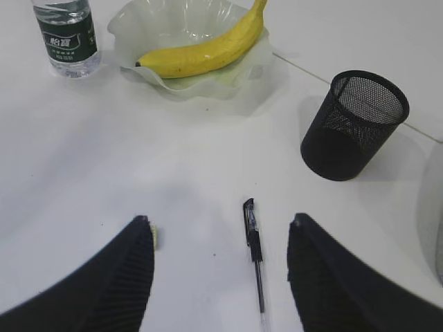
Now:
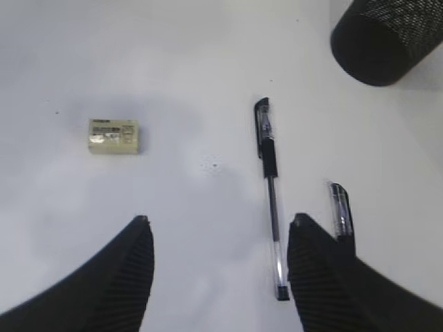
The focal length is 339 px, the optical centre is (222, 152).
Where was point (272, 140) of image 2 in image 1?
[257, 231]
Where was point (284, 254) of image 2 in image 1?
[270, 324]
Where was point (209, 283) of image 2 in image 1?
out of view
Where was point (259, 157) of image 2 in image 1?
[247, 245]
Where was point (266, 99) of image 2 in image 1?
[252, 199]
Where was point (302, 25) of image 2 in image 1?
[278, 139]
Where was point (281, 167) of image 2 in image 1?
[265, 252]
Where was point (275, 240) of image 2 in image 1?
[261, 311]
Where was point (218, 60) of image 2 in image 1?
[215, 172]
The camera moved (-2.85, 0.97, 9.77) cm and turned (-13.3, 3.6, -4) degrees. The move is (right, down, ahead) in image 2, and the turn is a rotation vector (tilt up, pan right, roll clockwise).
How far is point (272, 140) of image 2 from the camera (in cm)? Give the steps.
Same point in image 1: (257, 231)
Lens distortion: small
Without the rotation = (257, 231) rotated by (13.3, -3.6, 4) degrees = (232, 152)
Parallax in x = 232 - 272 = -40 px
Pixels from centre = 232 - 222 = 10 px
Depth = (focal length * move right - pixels from centre * move ahead) / parallax = (339 * (-2.85) - 10 * 9.77) / (-40) = (-966.15 - 97.7) / (-40) = -1063.85 / (-40) = 26.6 cm
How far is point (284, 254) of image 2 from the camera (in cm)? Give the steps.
Same point in image 1: (270, 324)
Lens distortion: small
Without the rotation = (270, 324) rotated by (13.3, -3.6, 4) degrees = (237, 235)
Parallax in x = 237 - 284 = -47 px
Pixels from centre = 237 - 222 = 15 px
Depth = (focal length * move right - pixels from centre * move ahead) / parallax = (339 * (-2.85) - 15 * 9.77) / (-47) = (-966.15 - 146.55) / (-47) = -1112.7 / (-47) = 23.7 cm
